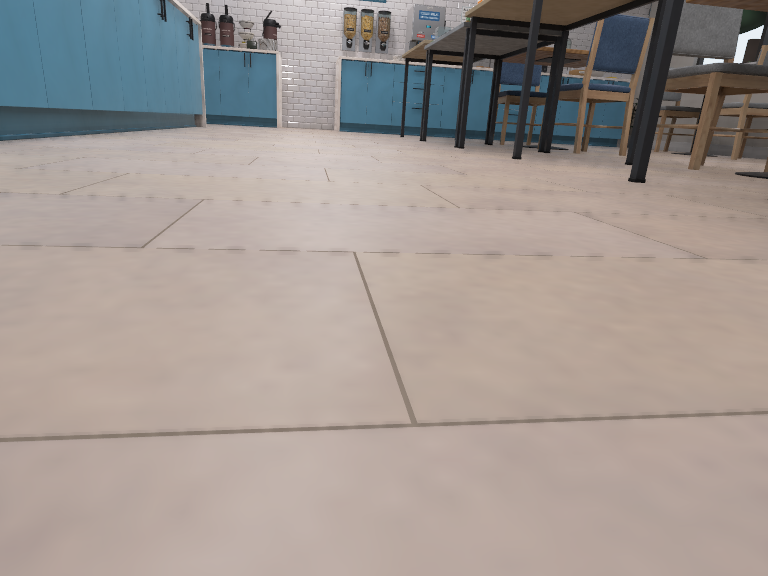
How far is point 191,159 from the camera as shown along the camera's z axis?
54.48 inches

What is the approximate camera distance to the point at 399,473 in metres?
0.188

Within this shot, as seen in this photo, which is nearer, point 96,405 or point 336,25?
point 96,405

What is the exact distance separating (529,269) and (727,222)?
579mm

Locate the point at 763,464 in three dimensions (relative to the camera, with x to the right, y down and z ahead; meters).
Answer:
(0.158, 0.074, 0.207)

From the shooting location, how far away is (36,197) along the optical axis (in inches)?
27.27

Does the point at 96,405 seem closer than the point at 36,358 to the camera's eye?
Yes

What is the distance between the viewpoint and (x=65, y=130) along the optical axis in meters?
2.074

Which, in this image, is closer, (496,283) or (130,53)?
(496,283)

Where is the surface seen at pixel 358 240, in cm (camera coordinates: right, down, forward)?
(-2.9, -5.3, 55.5)

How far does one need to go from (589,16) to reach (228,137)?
2.171 meters

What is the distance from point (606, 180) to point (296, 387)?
150.9cm

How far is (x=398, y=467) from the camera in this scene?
192 mm

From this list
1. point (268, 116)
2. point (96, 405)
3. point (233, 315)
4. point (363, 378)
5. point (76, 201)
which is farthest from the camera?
point (268, 116)

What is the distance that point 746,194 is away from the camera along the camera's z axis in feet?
4.405

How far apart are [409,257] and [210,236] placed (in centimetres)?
21.6

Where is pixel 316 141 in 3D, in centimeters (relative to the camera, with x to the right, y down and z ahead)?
(-40.8, -88.6, 299.8)

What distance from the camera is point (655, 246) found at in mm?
617

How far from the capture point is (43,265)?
1.327 ft

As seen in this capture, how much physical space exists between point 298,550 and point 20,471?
0.355ft

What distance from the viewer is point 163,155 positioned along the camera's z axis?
1.455 m

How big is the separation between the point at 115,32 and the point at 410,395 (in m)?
2.846

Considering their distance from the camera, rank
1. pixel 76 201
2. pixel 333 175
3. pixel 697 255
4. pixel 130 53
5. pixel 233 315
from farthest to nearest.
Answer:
pixel 130 53, pixel 333 175, pixel 76 201, pixel 697 255, pixel 233 315
